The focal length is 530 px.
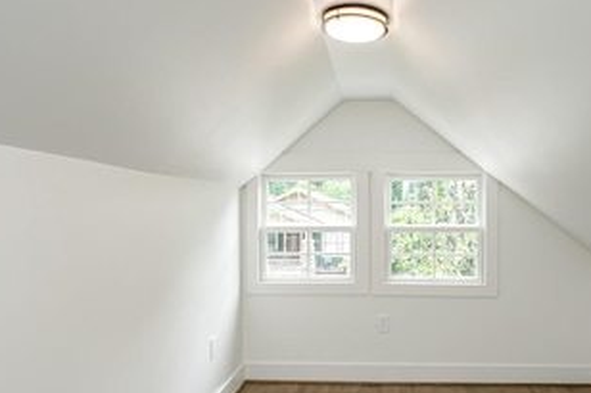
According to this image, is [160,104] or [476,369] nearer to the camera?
[160,104]

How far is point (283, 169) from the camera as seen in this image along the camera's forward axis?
13.6 ft

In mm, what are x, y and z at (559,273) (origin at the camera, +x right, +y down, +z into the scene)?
(2016, 586, 3721)

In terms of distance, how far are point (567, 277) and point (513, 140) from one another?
6.36 feet

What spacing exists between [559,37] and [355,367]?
3.22m

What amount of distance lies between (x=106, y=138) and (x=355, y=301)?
8.43 feet

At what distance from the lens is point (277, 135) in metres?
3.49

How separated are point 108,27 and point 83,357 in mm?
1277

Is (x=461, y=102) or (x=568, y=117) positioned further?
(x=461, y=102)

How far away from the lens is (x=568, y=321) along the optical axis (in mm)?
3694

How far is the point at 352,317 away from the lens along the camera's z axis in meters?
4.00

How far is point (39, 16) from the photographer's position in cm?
113

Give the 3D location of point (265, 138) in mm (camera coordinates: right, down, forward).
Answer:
(-155, -350, 3357)

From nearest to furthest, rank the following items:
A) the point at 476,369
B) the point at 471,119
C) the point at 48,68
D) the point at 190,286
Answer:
the point at 48,68
the point at 471,119
the point at 190,286
the point at 476,369

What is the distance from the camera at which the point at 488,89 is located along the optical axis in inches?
77.6

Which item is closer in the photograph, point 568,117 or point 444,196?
point 568,117

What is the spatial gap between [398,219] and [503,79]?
237cm

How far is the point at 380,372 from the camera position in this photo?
391 cm

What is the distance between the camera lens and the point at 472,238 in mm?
3958

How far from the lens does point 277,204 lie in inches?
167

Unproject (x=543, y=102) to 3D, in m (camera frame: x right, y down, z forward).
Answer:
(0.83, -0.31, 1.65)

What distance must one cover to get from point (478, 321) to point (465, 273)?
0.38m

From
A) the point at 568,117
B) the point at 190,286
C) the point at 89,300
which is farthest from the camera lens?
the point at 190,286
